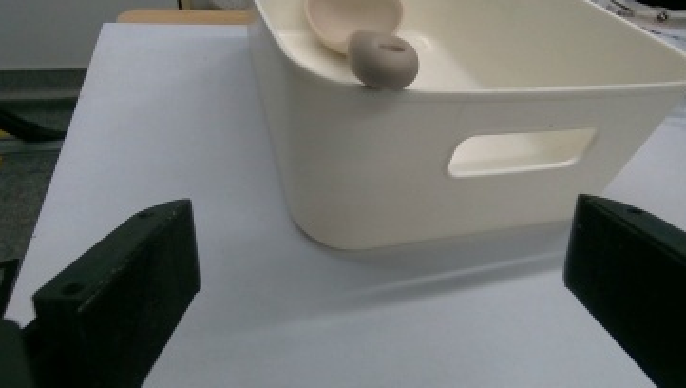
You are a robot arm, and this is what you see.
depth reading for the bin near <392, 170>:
6 in.
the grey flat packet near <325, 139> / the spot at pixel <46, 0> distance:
Not found.
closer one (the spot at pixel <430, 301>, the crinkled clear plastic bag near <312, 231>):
Crinkled clear plastic bag not found.
